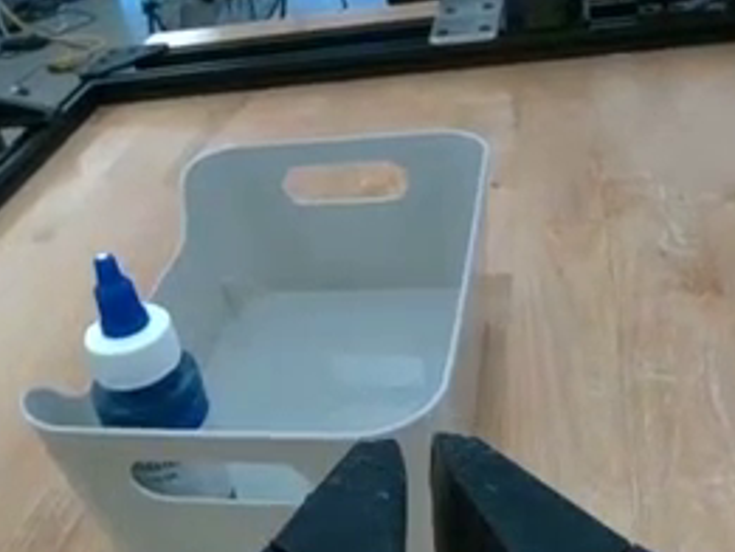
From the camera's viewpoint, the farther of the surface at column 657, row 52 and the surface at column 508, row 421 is the surface at column 657, row 52.
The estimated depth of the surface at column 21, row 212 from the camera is 0.633m.
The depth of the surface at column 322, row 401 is 0.400m.
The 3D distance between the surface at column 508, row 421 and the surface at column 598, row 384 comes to 0.042m.
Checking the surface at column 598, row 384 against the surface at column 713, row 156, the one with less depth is the surface at column 598, row 384.
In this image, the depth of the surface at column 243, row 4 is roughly 3.283m.
